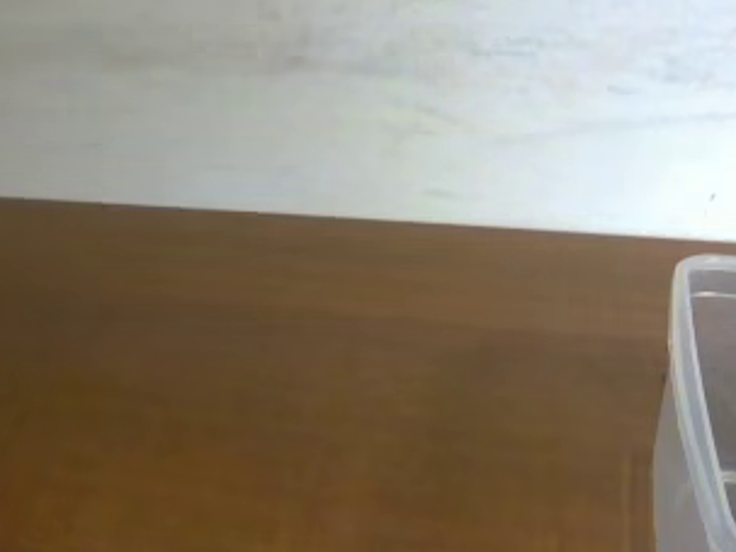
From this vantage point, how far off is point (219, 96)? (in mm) roughly 615 mm
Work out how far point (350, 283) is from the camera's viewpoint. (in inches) roughly 21.5 in
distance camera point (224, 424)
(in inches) roughly 15.9 in
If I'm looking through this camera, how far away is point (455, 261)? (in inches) roughly 22.8 in
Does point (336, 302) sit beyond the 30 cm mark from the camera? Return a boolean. true
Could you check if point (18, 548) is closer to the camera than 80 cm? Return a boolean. true
